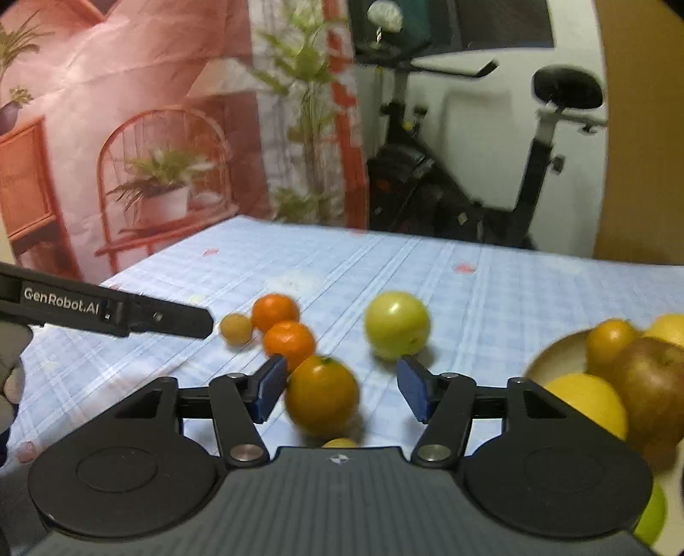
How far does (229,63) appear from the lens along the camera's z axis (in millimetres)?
714

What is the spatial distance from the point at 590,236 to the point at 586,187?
0.166 meters

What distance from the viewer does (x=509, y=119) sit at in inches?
36.33

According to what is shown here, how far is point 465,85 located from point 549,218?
595 millimetres

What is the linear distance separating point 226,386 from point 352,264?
0.908 feet

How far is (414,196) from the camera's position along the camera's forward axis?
3.605ft

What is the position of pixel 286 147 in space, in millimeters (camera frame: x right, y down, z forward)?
(-170, -433, 922)

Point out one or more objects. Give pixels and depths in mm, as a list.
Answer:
- darker orange (322, 396): 118 mm
- printed backdrop (128, 128): 623 mm

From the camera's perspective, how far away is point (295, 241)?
1.442ft

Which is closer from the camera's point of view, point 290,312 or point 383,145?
point 290,312

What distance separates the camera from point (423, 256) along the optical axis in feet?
1.186

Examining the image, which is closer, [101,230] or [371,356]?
[371,356]

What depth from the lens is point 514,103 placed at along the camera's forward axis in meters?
0.882

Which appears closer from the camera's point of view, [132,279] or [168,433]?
[168,433]

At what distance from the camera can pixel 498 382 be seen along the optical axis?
0.569 ft

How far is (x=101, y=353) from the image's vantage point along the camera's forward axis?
8.75 inches

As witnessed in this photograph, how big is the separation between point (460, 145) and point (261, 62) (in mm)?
795

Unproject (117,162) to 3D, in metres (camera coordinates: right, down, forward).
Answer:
(-0.580, -0.324, 0.637)
